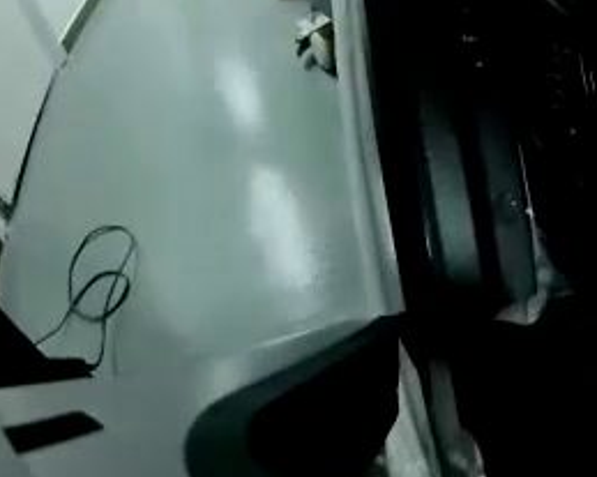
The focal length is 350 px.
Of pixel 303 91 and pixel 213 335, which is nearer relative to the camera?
pixel 213 335

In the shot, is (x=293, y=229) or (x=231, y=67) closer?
(x=293, y=229)

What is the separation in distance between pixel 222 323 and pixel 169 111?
0.79 m

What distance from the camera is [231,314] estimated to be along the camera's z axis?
79.9cm

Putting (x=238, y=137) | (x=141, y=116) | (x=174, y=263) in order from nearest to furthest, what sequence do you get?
(x=174, y=263) < (x=238, y=137) < (x=141, y=116)

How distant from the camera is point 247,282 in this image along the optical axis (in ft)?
2.72

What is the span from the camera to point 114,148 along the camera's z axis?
1187mm

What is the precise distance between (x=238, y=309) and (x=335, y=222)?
290 millimetres

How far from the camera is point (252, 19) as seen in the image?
1422 mm

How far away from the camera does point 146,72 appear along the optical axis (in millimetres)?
1391

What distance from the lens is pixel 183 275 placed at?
880mm

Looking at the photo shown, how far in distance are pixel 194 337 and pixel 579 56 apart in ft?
2.70

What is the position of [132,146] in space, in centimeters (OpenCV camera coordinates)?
(-55.9, -27.6, 117.0)

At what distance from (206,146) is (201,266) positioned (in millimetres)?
396

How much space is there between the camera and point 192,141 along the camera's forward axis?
1.11 meters

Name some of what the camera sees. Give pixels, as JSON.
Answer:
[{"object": "cable", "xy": [88, 279]}]

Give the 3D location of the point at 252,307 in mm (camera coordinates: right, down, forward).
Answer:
(-99, 146, 794)

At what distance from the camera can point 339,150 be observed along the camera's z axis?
95.9cm
